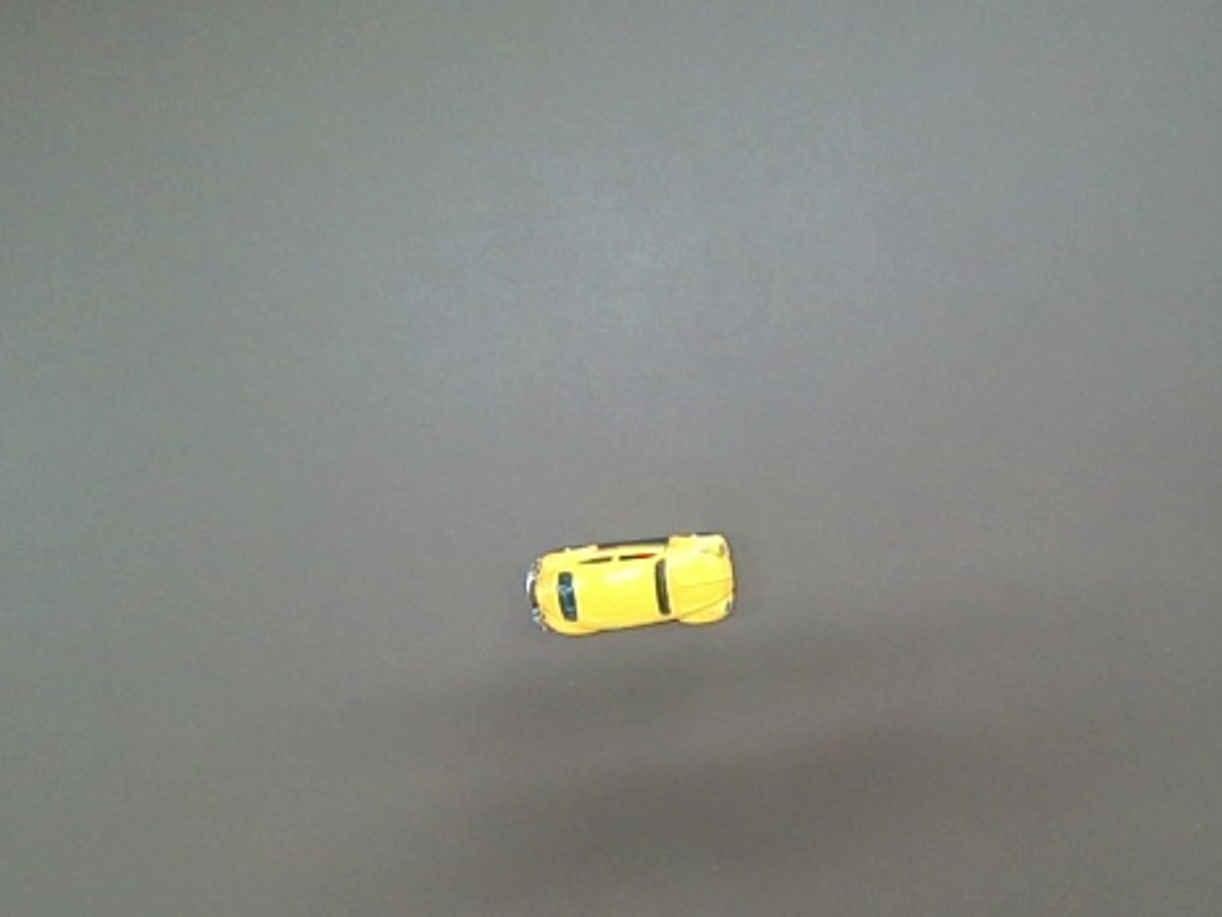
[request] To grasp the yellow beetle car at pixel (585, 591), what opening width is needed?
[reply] 4.6 cm
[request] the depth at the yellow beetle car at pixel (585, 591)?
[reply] 52.7 cm
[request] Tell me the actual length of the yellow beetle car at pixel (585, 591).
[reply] 10.9 cm
